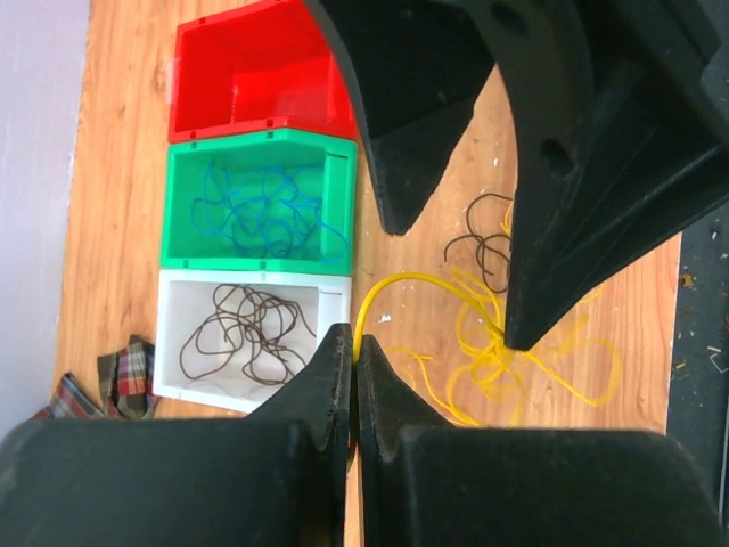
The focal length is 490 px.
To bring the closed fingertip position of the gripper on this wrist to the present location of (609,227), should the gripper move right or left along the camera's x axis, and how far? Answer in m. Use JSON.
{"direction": "right", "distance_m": 0.066}

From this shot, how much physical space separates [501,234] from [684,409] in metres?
0.185

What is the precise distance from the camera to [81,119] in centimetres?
65.7

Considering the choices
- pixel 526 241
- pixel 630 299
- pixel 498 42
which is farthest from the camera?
pixel 630 299

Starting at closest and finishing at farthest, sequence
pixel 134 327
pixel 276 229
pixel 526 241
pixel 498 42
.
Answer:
1. pixel 498 42
2. pixel 526 241
3. pixel 276 229
4. pixel 134 327

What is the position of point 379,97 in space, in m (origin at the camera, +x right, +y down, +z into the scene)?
(0.005, -0.059, 0.166)

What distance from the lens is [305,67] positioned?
504 mm

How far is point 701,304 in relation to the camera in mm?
361

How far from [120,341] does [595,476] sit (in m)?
0.654

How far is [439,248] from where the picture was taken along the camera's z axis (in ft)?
1.417

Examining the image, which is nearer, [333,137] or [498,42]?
[498,42]

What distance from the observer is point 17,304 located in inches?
23.90

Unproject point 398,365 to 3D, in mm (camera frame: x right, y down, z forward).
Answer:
(30, 82, 443)

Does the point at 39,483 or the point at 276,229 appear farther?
the point at 276,229

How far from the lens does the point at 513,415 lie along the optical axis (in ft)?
1.303

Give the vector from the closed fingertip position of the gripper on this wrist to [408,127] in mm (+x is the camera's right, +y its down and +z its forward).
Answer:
(19, -73, 31)

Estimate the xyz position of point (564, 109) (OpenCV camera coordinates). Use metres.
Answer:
(0.036, -0.029, 0.088)

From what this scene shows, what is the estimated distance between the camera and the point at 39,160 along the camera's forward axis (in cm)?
62.0

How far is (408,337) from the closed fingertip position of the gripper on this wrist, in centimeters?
29.6

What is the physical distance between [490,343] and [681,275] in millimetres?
149

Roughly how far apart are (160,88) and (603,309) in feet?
1.791

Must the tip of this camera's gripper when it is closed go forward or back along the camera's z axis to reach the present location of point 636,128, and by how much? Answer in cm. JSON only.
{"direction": "back", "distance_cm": 3.6}

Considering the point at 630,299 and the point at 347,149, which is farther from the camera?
the point at 347,149

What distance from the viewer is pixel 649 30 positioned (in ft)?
0.264

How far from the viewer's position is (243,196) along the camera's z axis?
524 millimetres

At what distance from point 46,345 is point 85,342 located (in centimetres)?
6.8

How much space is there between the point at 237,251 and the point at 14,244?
0.309 metres
